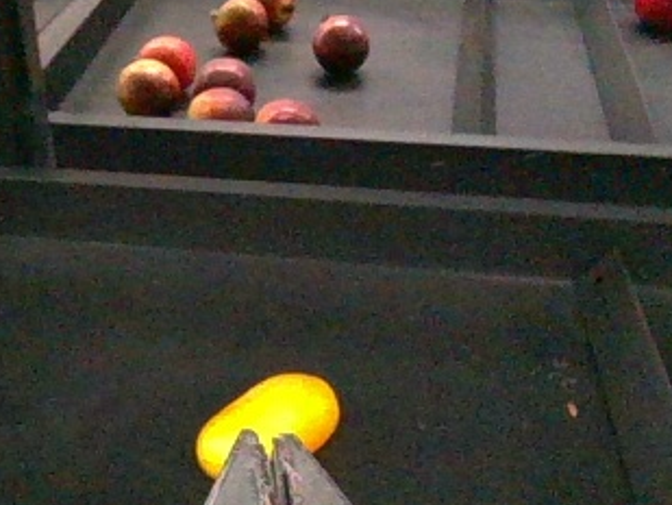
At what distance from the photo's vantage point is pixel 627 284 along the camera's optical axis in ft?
2.568

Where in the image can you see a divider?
(653,458)

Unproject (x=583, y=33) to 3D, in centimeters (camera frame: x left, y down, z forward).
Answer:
(-36.7, -32.9, 138.2)

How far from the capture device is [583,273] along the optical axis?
2.796ft

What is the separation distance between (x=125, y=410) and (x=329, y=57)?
2.258 ft

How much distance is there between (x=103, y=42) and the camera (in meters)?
1.273

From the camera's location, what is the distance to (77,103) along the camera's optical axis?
1.100 m

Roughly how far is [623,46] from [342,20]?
0.369m

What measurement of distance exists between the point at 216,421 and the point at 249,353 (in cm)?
11.6

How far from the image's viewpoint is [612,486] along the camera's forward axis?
0.651 metres

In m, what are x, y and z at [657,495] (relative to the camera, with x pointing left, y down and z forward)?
(-0.215, 0.164, 0.621)

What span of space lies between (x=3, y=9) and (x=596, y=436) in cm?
63.9

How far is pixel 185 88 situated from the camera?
3.655ft

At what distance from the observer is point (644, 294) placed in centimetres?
84.2

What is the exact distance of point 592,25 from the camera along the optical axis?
137.2 centimetres
